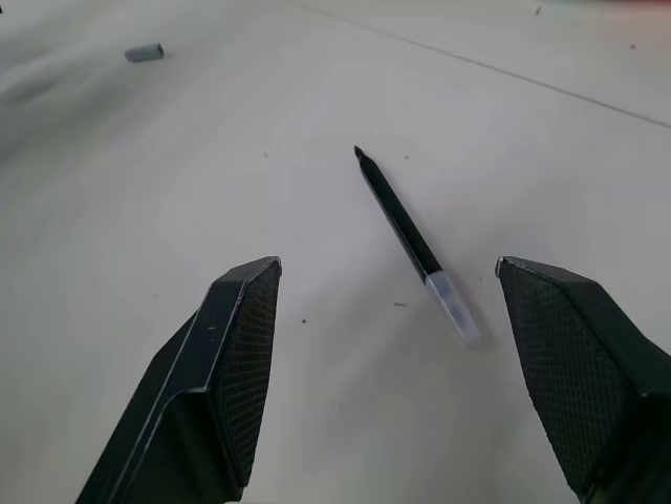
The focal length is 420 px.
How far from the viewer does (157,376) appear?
0.061 m

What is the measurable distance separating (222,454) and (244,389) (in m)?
0.011

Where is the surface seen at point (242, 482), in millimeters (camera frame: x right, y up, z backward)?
(-15, -38, -68)

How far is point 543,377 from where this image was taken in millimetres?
80

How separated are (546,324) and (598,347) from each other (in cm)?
1.6

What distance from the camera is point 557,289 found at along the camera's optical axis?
75mm

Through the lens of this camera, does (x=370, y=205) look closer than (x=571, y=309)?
No

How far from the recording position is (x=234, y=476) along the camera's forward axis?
6.7 centimetres

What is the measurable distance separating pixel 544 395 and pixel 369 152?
204 millimetres

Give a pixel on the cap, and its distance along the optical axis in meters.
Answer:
(144,51), 0.384 meters

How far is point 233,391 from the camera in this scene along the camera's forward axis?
0.215 feet

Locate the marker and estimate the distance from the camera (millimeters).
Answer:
(404, 226), 205 millimeters

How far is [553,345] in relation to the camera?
0.251ft

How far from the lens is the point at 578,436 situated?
0.068 m

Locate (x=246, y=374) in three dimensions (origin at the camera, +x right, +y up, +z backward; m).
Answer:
(-0.015, -0.021, -0.072)

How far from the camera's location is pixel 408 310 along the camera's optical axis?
0.605 feet

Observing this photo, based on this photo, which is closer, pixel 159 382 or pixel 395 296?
pixel 159 382

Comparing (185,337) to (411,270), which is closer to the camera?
(185,337)
